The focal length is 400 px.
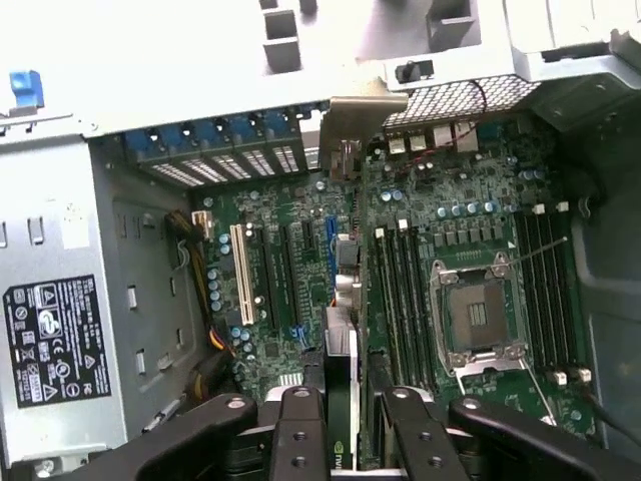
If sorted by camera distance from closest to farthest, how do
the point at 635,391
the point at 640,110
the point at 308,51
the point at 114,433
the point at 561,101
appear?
1. the point at 114,433
2. the point at 640,110
3. the point at 561,101
4. the point at 635,391
5. the point at 308,51

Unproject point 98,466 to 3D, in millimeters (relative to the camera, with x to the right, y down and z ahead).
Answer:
(-42, 42, 74)

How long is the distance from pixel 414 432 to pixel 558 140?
0.34 m

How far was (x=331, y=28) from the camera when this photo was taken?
1.191ft

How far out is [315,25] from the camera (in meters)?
0.36

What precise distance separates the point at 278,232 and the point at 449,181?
0.511 feet

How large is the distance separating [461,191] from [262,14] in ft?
0.74

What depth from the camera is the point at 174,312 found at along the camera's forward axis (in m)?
0.29

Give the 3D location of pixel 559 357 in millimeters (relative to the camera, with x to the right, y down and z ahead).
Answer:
(206, 96, 336)

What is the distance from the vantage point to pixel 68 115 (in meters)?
0.20

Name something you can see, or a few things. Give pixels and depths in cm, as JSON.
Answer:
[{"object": "gpu", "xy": [343, 347], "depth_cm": 13.9}]

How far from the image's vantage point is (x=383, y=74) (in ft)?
0.65

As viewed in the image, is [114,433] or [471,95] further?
[471,95]

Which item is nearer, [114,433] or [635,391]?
[114,433]

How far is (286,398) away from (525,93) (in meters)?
0.27

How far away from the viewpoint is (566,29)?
36.4cm

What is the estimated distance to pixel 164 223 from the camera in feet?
0.96

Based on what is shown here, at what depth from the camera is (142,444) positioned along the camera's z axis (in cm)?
8.2
